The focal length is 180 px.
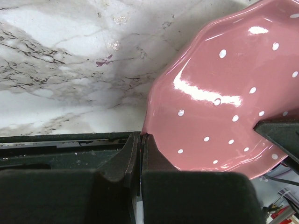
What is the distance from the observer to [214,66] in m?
0.145

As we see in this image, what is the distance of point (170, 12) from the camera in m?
0.144

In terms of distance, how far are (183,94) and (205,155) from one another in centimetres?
8.6

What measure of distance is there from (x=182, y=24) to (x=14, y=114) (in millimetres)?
155

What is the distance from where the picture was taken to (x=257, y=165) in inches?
8.79

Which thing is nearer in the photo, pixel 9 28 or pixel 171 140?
pixel 9 28

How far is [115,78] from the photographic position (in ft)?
0.522

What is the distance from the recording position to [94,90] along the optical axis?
158 mm

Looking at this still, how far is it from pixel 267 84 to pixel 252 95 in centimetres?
1.7

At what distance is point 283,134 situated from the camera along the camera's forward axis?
0.182 metres

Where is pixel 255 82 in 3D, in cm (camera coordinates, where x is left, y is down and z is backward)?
(-9.3, -2.9, -16.3)

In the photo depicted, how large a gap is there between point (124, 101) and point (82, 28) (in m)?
0.072

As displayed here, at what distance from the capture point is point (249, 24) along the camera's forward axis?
133 mm

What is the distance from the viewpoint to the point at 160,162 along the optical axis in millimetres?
85

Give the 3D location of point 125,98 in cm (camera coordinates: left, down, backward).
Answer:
(2.5, -1.5, -17.6)

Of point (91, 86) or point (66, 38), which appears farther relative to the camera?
point (91, 86)

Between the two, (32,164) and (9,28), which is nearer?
(9,28)
